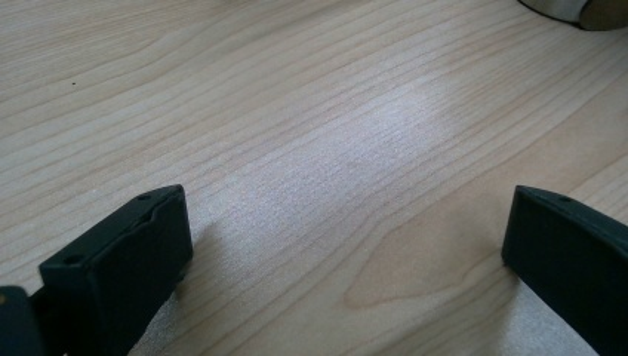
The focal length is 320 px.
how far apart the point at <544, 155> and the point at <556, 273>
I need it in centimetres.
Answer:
5.7 cm
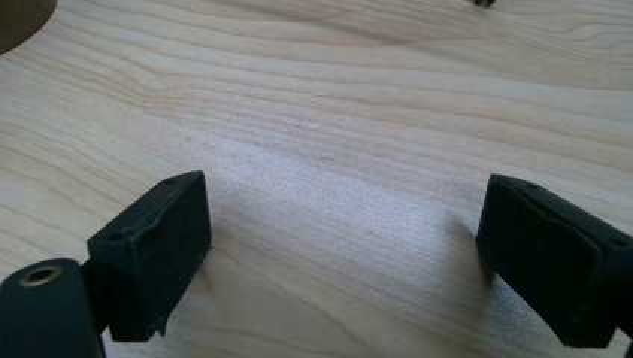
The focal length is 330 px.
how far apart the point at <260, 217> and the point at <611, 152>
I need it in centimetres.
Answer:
12.5 cm
